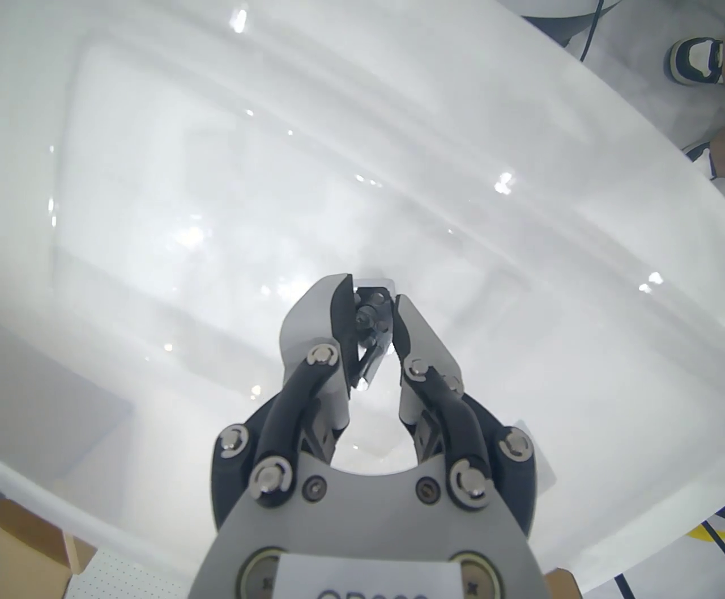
Question: How far away does point (x=237, y=113) sit from the point where this was shot?
Answer: 12.4 cm

Question: depth from camera for point (x=75, y=361)
Answer: 18.9 cm

Question: Is the distance from the camera to point (x=69, y=399) greater than the distance to point (x=99, y=33)?
Answer: yes

Question: Estimate how far from the lens point (x=551, y=442) is.
Answer: 18.7 cm

Question: Report the depth value at point (x=134, y=429).
Answer: 21.3 cm

Question: camera to point (x=278, y=407) distance pls
Answer: 7.9 cm

Question: Compute the norm of the vector from point (x=237, y=113) to point (x=278, y=407).
Answer: 13.1 cm

